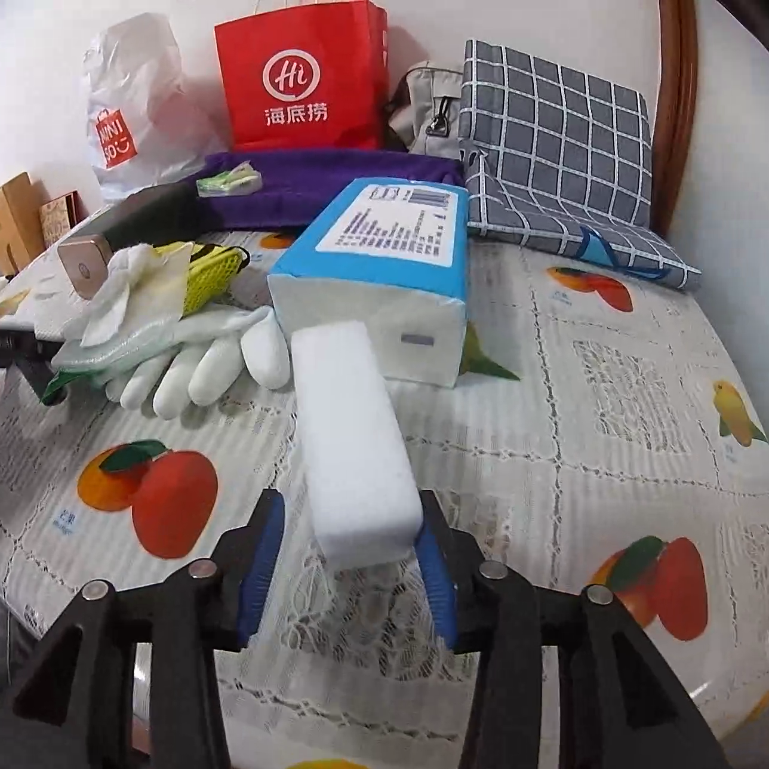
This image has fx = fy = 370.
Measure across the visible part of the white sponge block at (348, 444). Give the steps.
Real size ≈ 3.2 cm
Endpoints: (302, 452), (401, 436)
Size in the image = √((401 - 302)² + (452 - 436)²) = 100 px
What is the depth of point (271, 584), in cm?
12.6
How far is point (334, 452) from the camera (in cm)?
11.2
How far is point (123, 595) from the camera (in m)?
0.066
